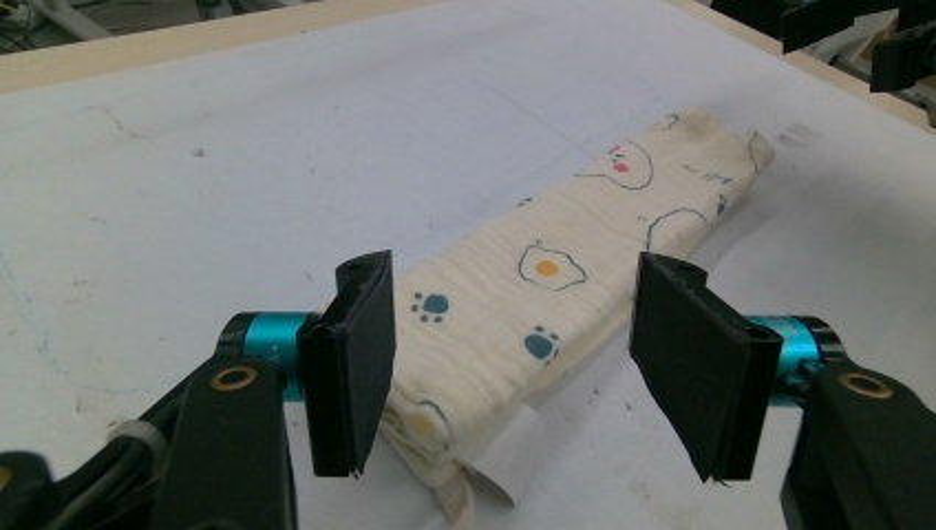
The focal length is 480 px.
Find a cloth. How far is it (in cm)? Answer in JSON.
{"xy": [515, 303], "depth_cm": 19.0}
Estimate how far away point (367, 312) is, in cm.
8.2
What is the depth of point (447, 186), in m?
0.268
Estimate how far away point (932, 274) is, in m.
0.296
